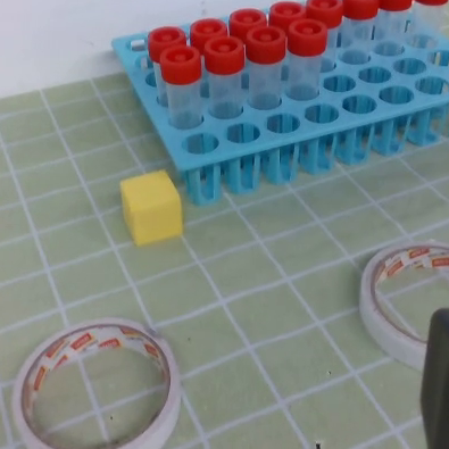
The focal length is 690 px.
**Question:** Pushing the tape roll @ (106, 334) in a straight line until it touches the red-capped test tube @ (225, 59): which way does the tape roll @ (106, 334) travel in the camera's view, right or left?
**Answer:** Right.

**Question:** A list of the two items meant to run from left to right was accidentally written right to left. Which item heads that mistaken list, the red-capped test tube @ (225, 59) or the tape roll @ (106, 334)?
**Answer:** The red-capped test tube.

